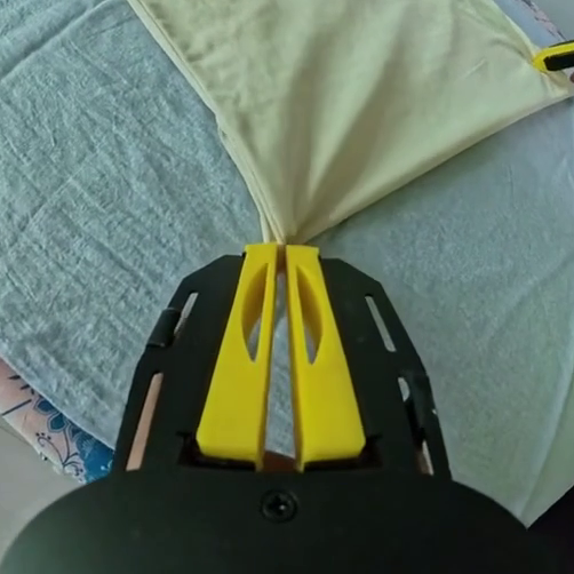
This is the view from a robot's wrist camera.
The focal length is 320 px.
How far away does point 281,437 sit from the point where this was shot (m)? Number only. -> 0.21
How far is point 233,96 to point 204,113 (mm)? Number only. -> 35
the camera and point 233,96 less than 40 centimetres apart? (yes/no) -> Yes.
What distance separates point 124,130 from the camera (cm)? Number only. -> 22
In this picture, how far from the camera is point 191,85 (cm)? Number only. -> 25
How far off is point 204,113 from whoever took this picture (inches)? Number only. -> 10
